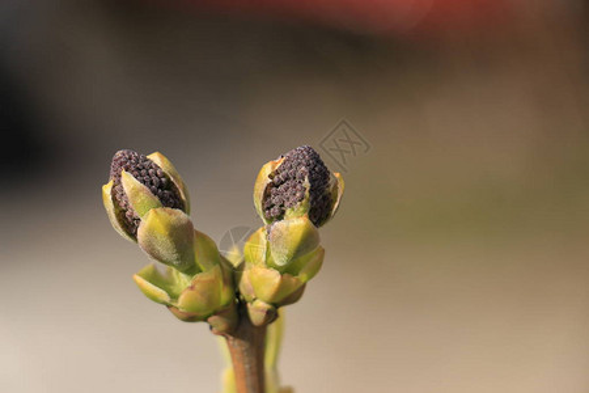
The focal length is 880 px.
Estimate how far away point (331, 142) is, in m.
0.124
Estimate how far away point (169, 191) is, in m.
0.103
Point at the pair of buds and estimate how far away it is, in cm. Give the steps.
Pixel: (199, 257)
Edges: (113, 225), (317, 241)
Apparent size = √((317 − 113)² + (241 − 225)²) = 205 px
Physical size ≈ 2.4 cm
Depth = focal length × physical size ÷ apparent size = 880 × 2.4 ÷ 205 = 10.3 cm
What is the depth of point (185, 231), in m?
0.101
